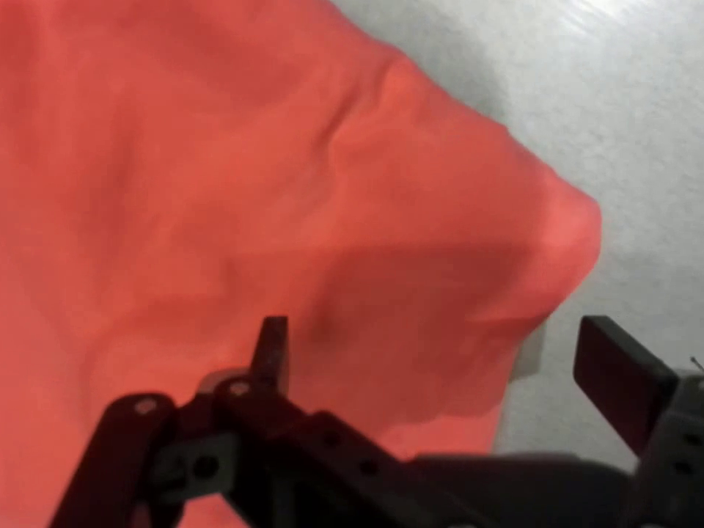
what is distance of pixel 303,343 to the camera Roughly 185 mm.
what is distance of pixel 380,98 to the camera Roughly 164 mm.
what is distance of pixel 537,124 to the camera Roughly 169 mm.
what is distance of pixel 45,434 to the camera Roughly 210 mm.
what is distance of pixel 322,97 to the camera Roughly 164 mm.
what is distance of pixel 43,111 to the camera Roughly 168 mm.
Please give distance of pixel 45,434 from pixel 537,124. I get 216 mm.
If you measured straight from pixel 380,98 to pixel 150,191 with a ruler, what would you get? Roughly 80 mm in a straight line.
